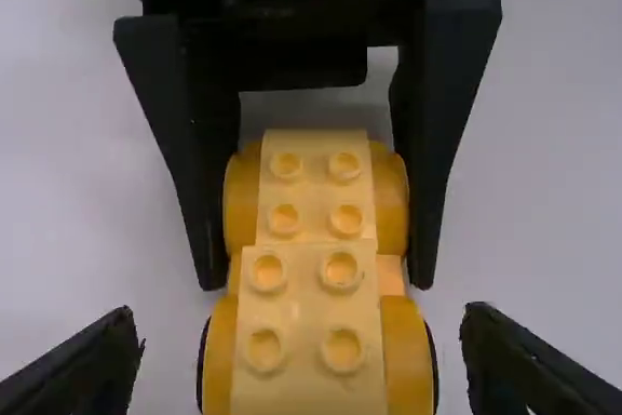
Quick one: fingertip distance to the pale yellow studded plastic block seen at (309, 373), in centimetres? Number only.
1.0
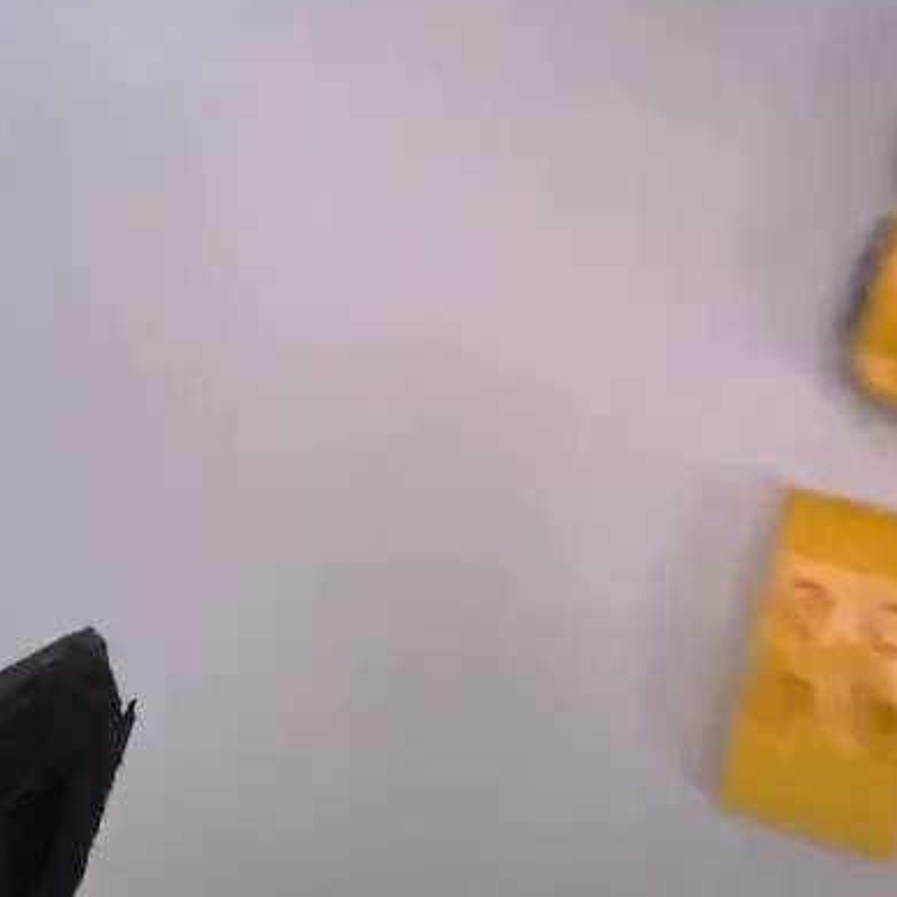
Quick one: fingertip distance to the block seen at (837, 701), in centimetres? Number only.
8.3
